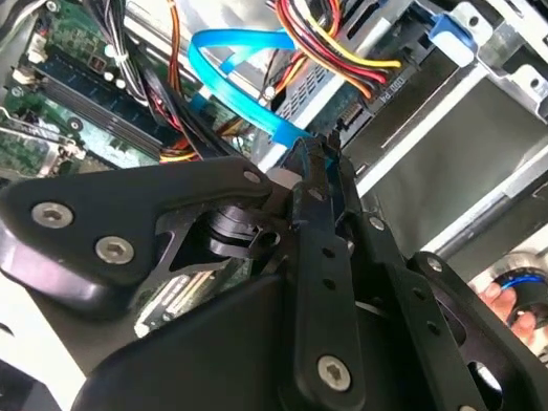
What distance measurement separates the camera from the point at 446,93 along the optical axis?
0.521 ft

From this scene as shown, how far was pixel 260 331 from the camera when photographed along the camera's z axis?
7.3 centimetres

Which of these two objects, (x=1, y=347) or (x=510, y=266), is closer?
(x=1, y=347)

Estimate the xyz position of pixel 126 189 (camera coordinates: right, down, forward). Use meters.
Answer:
(-0.030, -0.003, 0.086)

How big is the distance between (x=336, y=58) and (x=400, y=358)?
4.42 inches

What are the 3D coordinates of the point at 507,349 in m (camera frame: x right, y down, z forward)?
(0.054, 0.033, 0.094)

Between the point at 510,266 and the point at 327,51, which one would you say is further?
the point at 510,266

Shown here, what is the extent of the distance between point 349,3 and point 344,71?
8.2 cm

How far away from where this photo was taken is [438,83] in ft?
0.52

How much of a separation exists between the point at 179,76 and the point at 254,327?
0.731 ft

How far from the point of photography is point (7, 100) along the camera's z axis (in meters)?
0.31

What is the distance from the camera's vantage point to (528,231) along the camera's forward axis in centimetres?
17.1

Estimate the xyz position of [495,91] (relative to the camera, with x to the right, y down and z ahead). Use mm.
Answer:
(125, -64, 227)

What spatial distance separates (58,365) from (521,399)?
8.8 cm

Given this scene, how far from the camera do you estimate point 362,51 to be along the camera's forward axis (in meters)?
0.16

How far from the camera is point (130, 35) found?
291 millimetres

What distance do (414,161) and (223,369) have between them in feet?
0.78

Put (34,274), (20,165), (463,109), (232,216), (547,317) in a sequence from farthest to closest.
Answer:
1. (547,317)
2. (20,165)
3. (463,109)
4. (232,216)
5. (34,274)

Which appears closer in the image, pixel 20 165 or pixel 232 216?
pixel 232 216

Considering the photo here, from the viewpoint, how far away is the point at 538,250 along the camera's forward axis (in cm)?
40.8

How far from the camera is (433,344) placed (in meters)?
0.08

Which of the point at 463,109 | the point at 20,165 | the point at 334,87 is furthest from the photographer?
the point at 20,165

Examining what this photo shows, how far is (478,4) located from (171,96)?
170 millimetres
